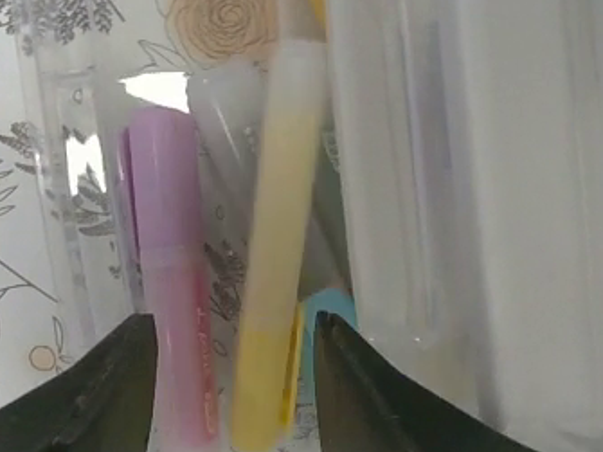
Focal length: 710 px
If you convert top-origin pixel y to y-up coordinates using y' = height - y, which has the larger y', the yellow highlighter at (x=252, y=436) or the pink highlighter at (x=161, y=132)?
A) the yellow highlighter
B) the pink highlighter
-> B
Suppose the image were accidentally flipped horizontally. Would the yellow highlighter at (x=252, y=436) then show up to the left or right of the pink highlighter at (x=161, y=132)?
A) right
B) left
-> B
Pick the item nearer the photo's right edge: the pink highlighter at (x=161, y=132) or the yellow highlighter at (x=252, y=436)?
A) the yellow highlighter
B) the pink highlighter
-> A
